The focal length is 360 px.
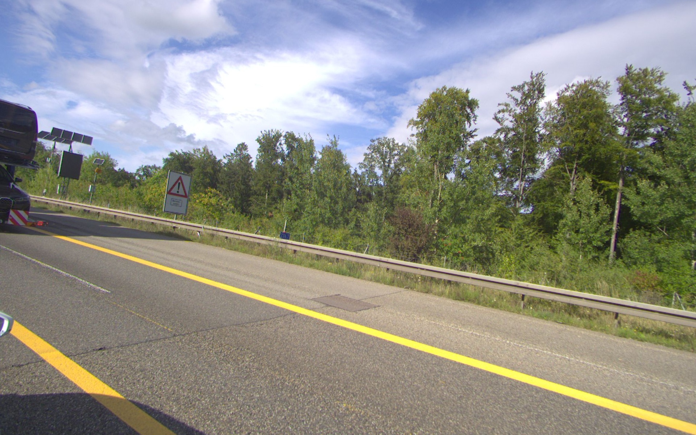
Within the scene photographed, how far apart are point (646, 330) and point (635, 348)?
2.57 meters

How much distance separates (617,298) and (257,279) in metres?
9.16

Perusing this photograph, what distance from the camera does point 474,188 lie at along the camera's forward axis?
2113 centimetres

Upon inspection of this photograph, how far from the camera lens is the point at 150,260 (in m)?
9.23

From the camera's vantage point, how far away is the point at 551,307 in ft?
31.5

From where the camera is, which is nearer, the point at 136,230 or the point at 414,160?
the point at 136,230

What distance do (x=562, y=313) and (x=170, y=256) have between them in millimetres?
10687

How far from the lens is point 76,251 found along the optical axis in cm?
913

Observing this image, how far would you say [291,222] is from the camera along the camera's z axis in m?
29.6

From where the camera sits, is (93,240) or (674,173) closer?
(93,240)

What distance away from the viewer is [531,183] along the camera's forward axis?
170 ft

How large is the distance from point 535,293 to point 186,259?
31.4 ft

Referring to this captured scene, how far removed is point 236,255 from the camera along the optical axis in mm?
12651

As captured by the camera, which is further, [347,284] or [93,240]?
[93,240]

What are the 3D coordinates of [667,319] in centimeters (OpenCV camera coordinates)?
(682, 191, 767)

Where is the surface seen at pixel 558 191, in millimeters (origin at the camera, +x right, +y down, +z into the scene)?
(29288, -4832, 50150)

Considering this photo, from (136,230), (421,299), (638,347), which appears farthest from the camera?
(136,230)

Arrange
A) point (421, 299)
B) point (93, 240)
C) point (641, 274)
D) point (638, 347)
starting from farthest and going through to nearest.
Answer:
1. point (641, 274)
2. point (93, 240)
3. point (421, 299)
4. point (638, 347)

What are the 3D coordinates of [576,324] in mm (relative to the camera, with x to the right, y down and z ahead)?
(5291, 2186, 8335)

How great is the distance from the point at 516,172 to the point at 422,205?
35.8 m

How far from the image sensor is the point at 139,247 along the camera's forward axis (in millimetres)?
11494

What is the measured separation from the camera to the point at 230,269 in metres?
9.58

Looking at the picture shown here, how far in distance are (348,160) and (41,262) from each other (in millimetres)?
24489
